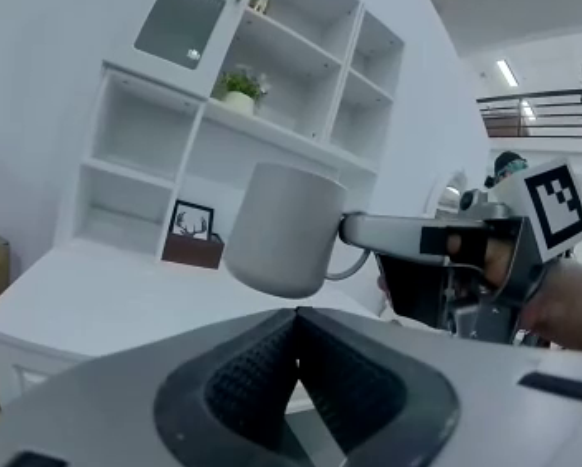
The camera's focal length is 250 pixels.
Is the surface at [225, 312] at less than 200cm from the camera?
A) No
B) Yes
B) Yes
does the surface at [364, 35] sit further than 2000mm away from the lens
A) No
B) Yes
A) No
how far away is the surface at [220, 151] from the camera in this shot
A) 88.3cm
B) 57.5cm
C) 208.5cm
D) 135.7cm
A) 88.3cm
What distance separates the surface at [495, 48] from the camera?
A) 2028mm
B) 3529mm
B) 3529mm
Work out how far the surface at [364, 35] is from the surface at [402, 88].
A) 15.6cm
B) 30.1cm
B) 30.1cm
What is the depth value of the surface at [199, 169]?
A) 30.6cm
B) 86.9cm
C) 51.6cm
B) 86.9cm
